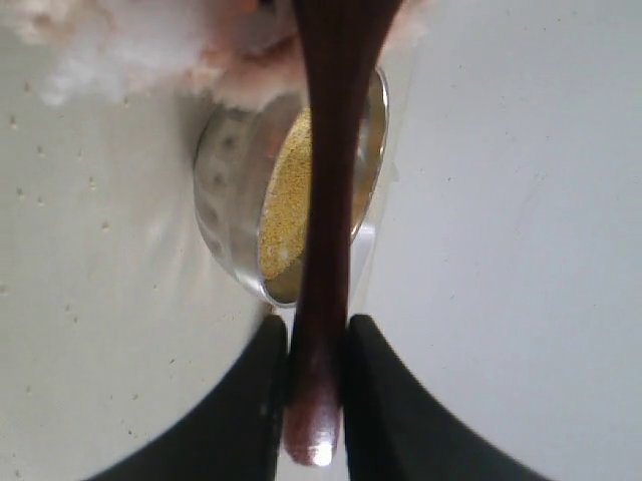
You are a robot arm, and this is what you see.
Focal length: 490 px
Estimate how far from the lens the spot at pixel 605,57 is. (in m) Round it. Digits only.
0.41
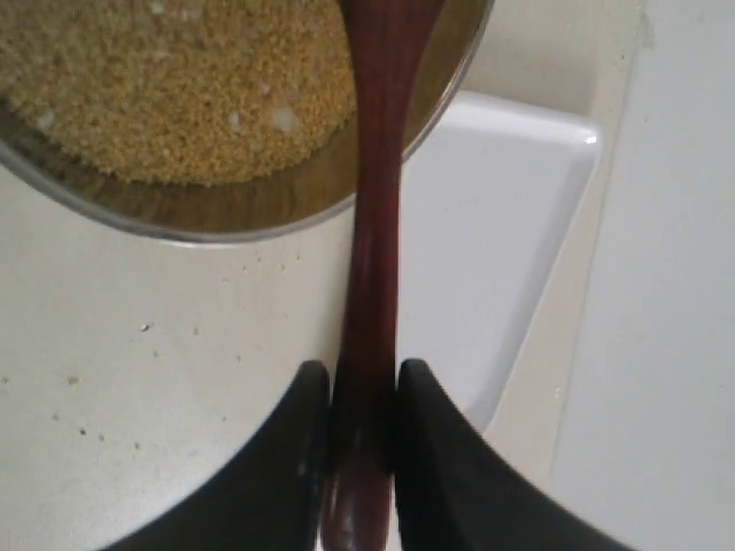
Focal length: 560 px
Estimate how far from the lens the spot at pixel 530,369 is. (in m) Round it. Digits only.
0.49
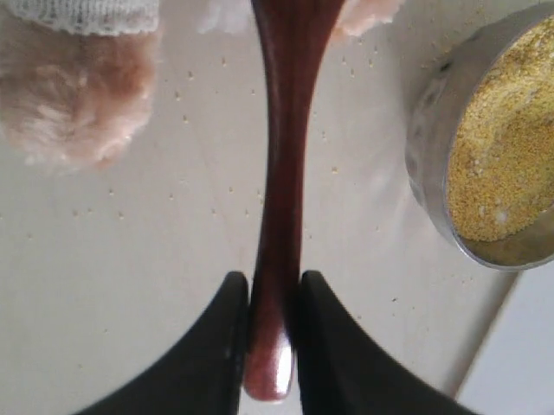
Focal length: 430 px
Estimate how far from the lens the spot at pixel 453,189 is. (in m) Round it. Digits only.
0.23
